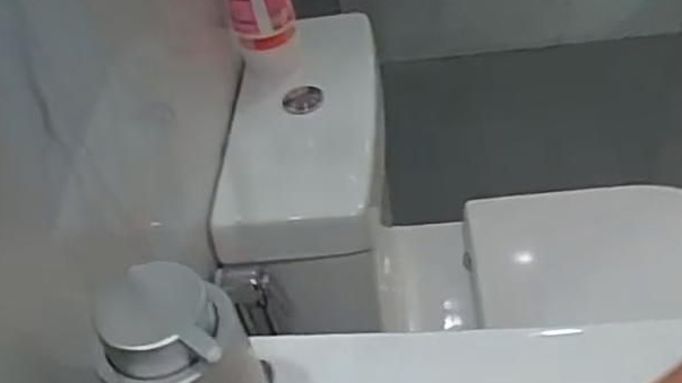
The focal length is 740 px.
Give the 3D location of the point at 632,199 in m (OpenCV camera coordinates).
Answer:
(0.476, 0.013, 1.193)

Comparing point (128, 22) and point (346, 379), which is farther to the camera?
point (128, 22)

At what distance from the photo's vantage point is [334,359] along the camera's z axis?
1.655ft

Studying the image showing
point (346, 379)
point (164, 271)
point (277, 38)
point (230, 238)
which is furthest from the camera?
point (277, 38)

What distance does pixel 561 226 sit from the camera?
1.244 metres

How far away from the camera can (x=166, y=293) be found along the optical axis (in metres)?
0.392

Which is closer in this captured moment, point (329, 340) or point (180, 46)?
point (329, 340)

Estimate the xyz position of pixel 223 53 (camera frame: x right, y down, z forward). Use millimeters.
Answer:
(-134, -158, 846)

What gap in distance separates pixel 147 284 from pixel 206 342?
0.169 feet

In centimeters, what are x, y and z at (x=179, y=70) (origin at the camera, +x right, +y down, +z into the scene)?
(-17.2, -12.9, 78.9)

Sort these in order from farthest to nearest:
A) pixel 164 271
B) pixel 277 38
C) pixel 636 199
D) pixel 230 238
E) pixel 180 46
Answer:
1. pixel 636 199
2. pixel 277 38
3. pixel 180 46
4. pixel 230 238
5. pixel 164 271

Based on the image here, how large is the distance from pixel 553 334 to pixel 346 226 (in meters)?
0.264

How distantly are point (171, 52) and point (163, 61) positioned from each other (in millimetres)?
23

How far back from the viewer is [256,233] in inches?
28.09

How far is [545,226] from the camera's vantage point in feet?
4.101

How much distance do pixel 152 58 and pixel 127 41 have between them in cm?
3.2

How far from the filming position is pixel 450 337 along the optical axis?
1.670 ft

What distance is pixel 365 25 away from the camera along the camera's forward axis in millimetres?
1016

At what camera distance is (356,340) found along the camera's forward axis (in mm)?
515

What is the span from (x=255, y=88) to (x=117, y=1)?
22.4cm

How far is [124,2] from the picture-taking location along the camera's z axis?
0.715m

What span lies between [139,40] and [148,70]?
0.103 feet

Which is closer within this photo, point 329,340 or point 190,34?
point 329,340
